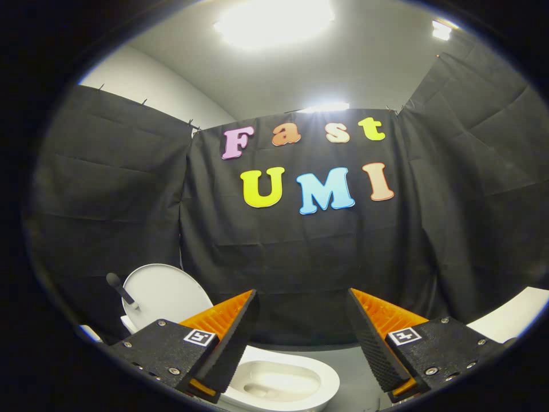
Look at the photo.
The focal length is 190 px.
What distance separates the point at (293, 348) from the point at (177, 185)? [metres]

1.660 m

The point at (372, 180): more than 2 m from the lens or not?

no

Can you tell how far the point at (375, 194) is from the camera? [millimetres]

1095 mm

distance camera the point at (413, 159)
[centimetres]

100.3 cm

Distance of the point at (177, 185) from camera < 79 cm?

no

